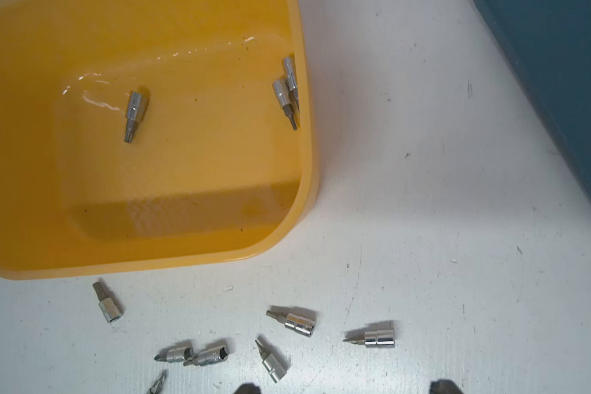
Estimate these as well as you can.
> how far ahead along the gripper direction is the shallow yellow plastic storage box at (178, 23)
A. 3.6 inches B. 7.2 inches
B.
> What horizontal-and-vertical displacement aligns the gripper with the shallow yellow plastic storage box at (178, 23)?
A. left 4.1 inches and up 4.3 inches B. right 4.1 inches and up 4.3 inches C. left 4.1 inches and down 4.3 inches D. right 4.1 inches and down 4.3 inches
A.
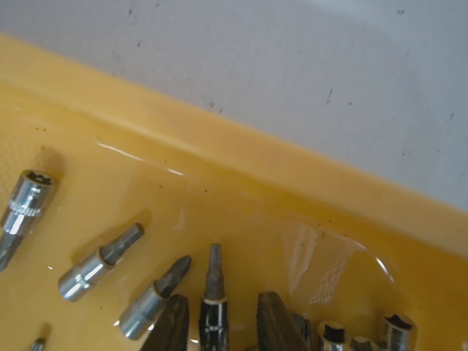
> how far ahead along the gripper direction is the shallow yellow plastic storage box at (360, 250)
0.6 inches
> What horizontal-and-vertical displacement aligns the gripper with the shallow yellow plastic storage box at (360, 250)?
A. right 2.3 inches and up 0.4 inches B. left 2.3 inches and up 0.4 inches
A.
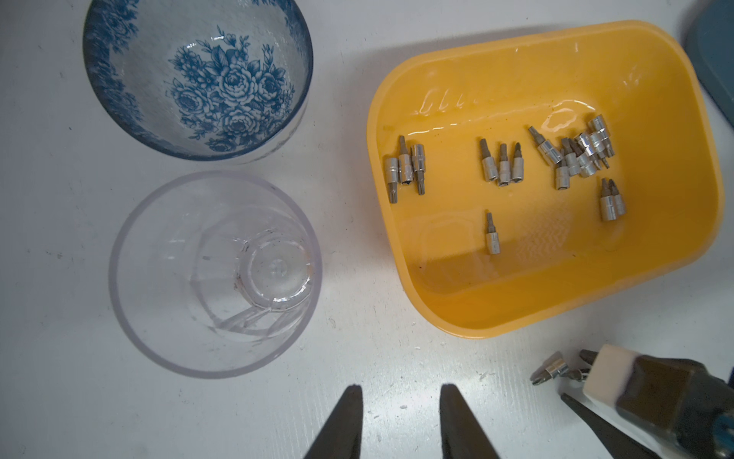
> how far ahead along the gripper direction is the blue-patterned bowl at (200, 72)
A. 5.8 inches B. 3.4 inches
A.
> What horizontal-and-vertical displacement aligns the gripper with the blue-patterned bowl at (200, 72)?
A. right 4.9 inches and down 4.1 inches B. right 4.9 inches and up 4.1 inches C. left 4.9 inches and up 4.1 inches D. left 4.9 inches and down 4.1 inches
C.
